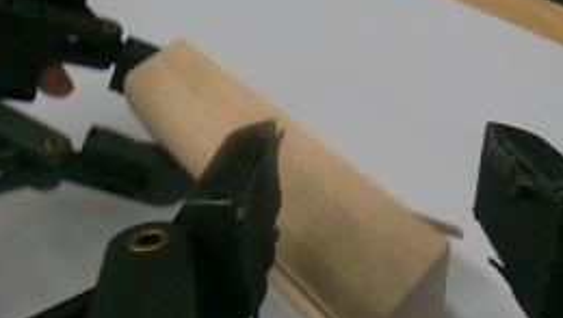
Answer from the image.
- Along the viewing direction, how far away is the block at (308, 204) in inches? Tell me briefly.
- The distance between the lens and the block at (308, 204) is 5.2 in.
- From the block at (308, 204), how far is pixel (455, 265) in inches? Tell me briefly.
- The distance from the block at (308, 204) to pixel (455, 265) is 5.4 in.
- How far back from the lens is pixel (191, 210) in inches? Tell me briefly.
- In this image, the depth of pixel (191, 210) is roughly 2.9 in.
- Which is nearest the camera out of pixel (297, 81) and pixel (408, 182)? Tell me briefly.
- Measured from the camera, the closer of pixel (297, 81) and pixel (408, 182) is pixel (408, 182).
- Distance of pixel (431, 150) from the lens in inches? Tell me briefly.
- The depth of pixel (431, 150) is 11.4 in.
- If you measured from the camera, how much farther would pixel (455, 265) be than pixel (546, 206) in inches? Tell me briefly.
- In this image, pixel (455, 265) is behind pixel (546, 206) by roughly 6.5 in.
